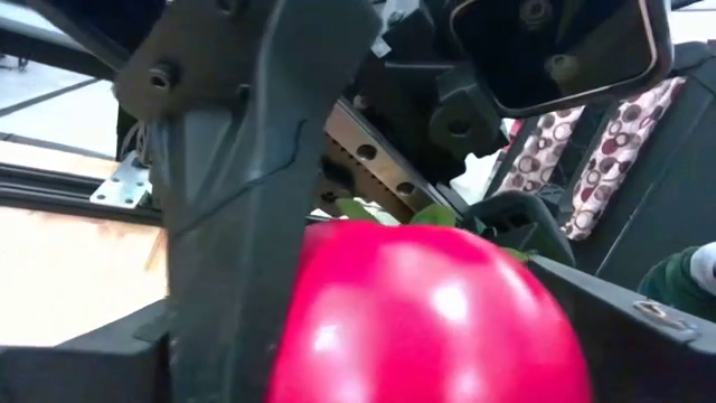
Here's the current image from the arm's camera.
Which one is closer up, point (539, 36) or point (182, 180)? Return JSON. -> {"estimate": "point (182, 180)"}
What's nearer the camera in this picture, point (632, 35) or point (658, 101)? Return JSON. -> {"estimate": "point (632, 35)"}
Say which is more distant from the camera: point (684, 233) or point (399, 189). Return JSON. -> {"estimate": "point (684, 233)"}
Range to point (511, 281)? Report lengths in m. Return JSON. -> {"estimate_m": 0.063}
